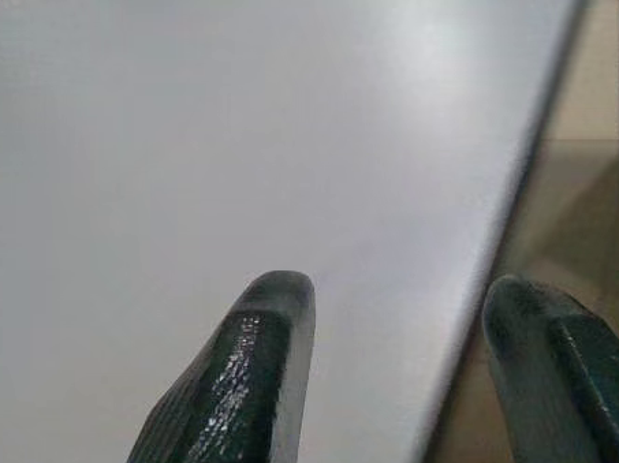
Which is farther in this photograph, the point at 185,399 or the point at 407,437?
the point at 407,437

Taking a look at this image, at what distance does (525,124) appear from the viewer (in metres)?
0.203

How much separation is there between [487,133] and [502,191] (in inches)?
1.29

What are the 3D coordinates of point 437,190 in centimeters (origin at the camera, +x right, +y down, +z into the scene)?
(4.7, -1.5, 20.1)

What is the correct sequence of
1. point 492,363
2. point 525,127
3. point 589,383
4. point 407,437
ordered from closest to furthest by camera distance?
point 589,383 → point 492,363 → point 407,437 → point 525,127

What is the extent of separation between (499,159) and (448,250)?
4.4 cm

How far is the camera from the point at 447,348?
0.155m

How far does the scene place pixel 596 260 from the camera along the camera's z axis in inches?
34.26

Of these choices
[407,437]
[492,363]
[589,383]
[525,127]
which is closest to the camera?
[589,383]

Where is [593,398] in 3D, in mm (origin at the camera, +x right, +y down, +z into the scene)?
(32, 19, 60)

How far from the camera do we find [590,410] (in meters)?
0.059

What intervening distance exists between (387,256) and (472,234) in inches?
1.17

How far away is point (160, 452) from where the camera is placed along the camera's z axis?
0.060 m

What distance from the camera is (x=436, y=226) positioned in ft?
0.624

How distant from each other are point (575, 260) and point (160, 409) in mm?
939

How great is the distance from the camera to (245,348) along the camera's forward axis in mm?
69

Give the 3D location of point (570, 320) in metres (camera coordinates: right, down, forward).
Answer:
(0.035, 0.012, 0.072)

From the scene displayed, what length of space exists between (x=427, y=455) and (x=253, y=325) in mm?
91

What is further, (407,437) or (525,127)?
(525,127)

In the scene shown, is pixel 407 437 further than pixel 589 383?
Yes

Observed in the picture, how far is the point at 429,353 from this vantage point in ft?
0.516

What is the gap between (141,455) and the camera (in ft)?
0.205
